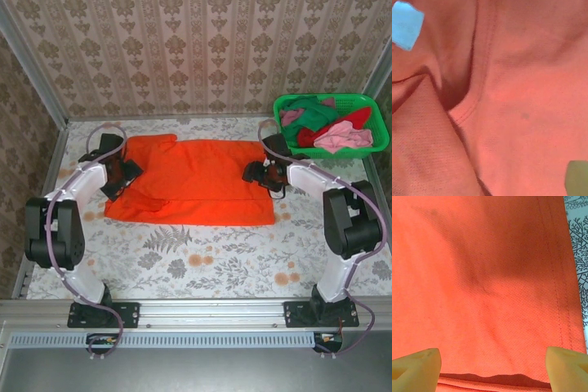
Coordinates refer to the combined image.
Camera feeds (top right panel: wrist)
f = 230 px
> Relative to the hand, does the collar at (x=484, y=33) fall on the left or right?
right
> What translation, sideways and vertical only, points the jaws at the white label at (x=402, y=26)?
38 millimeters to the left and 43 millimeters up
> vertical distance from gripper axis to the collar at (x=484, y=33) (gripper frame)?
35 millimeters up
> how far do the fingers have to go forward to get to the collar at (x=484, y=33)
about 90 millimeters
